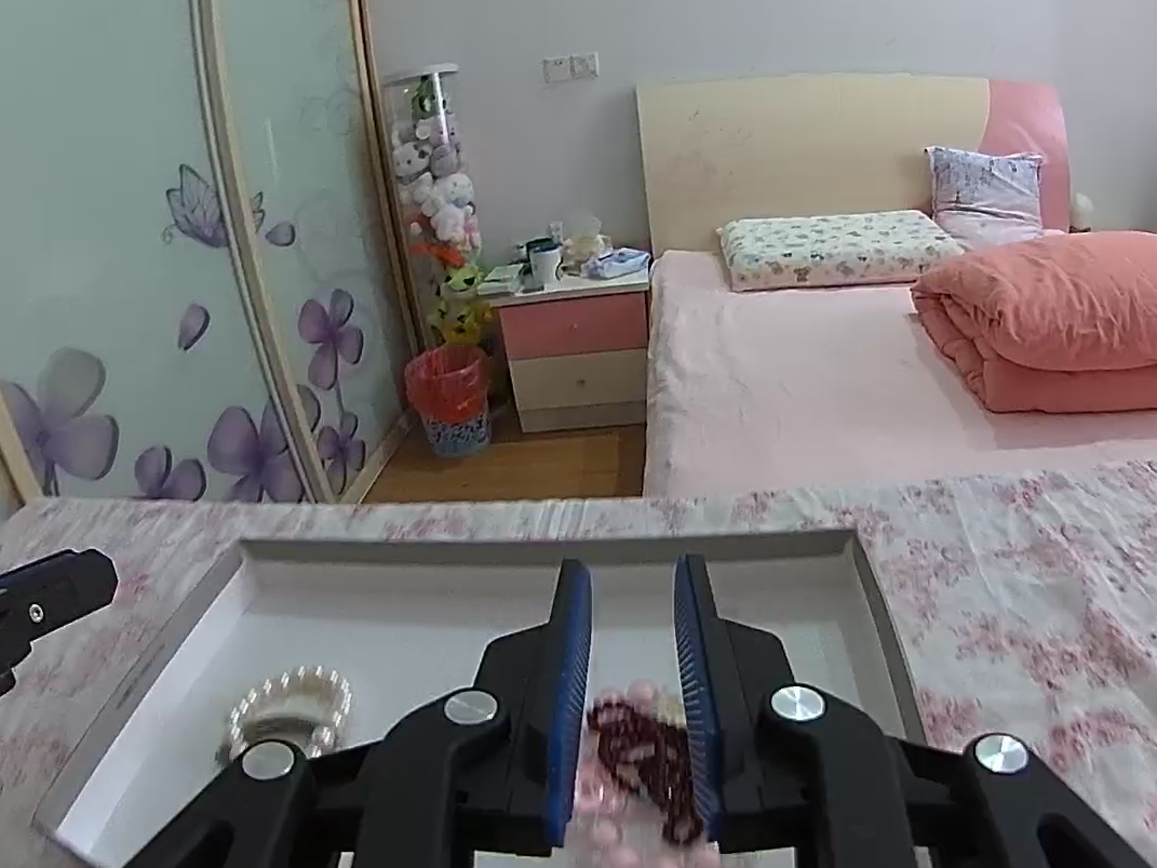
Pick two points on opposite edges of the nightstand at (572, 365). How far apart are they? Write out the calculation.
True size ≈ 47.1 cm
Edges: (566, 275), (577, 427)
Size in the image = √((577 - 566)² + (427 - 275)²) = 152 px
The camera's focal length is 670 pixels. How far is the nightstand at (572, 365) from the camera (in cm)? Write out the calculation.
Distance = focal length · true size / size in the image = 670 · 47.1 / 152 = 207.6 cm
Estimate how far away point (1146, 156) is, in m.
1.874
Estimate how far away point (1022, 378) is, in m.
0.991
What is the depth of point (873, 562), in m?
0.262
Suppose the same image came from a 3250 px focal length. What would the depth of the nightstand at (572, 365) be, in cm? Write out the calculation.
Distance = focal length · true size / size in the image = 3250 · 47.1 / 152 = 1007.1 cm
